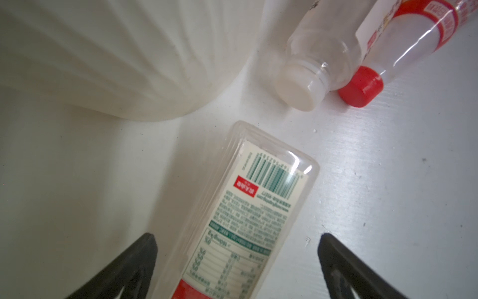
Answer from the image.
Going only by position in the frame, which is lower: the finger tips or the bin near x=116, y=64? The finger tips are lower in the frame.
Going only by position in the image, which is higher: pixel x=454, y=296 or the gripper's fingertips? The gripper's fingertips are higher in the image.
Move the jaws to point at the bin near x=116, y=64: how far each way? Needs 0.051 m left and 0.086 m up to point at the bin near x=116, y=64.
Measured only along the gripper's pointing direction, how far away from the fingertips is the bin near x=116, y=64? Something like 0.018 m.
